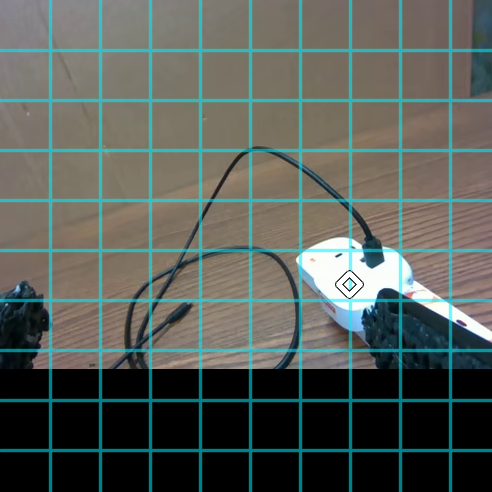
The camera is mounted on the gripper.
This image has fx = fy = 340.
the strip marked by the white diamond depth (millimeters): 259
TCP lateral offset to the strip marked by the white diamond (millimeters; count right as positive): 106
